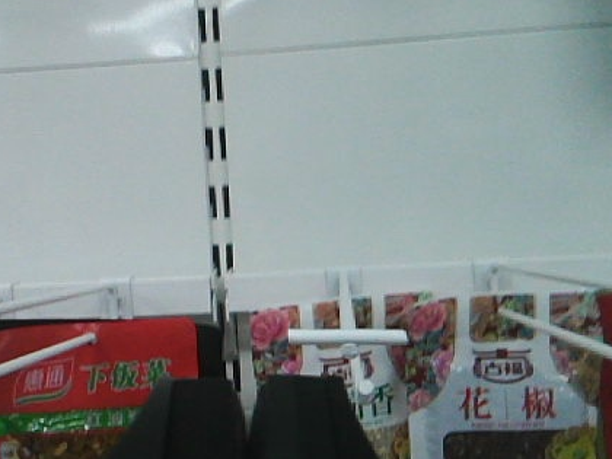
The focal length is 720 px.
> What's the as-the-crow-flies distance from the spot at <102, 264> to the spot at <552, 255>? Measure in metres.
0.353 m
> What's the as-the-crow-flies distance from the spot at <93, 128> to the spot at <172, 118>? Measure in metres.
0.066 m
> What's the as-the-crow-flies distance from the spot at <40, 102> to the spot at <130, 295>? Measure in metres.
0.177 m
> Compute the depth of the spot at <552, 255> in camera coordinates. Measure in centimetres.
56.9 cm
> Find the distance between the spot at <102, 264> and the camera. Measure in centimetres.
57.5 cm
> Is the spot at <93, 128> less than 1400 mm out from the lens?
Yes
